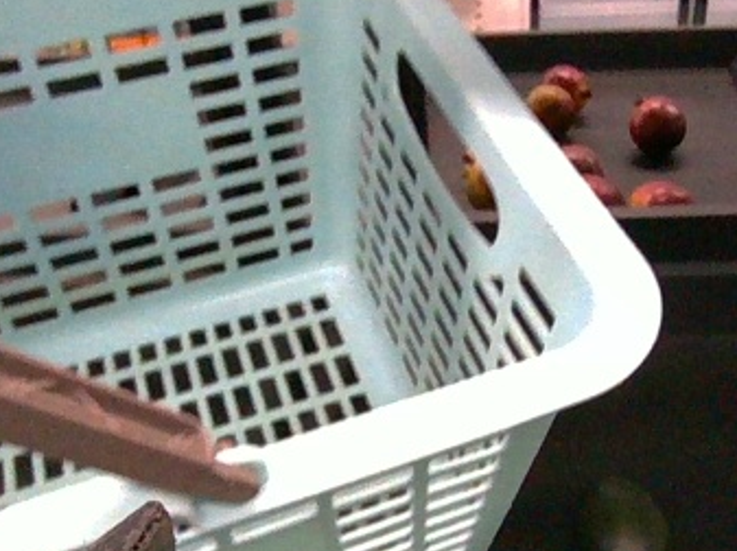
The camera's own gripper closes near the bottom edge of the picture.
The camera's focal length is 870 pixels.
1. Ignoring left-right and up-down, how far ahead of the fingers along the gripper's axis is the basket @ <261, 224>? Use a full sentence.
Along the tool axis, the basket @ <261, 224> sits beyond the tool tip by 37.2 cm.
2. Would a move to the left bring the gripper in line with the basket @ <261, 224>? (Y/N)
Y
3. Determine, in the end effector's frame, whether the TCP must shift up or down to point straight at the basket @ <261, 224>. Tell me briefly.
Move down.
